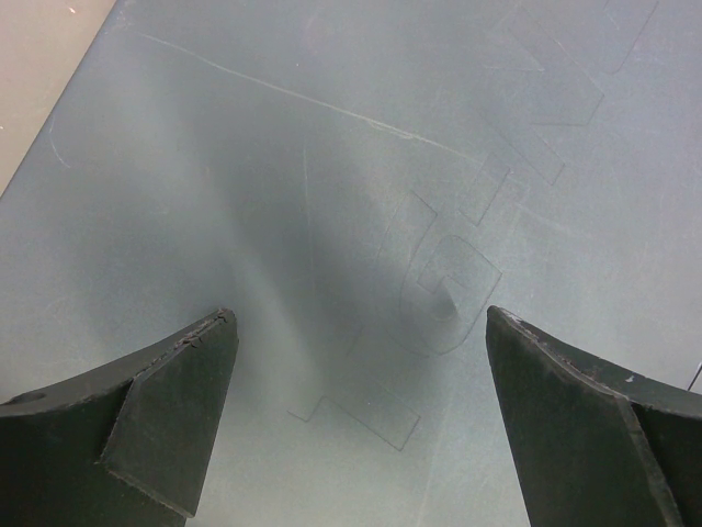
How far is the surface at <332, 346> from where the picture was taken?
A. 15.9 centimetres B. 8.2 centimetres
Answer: A
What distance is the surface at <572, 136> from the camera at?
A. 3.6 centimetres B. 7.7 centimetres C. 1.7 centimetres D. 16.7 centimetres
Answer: D
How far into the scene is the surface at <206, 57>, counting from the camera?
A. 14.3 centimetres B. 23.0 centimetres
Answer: A
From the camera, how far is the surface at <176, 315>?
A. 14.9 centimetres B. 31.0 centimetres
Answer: A
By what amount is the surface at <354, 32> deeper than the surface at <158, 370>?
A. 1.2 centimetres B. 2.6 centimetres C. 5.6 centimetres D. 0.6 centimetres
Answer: C
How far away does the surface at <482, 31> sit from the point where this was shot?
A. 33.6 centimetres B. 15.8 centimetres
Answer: B
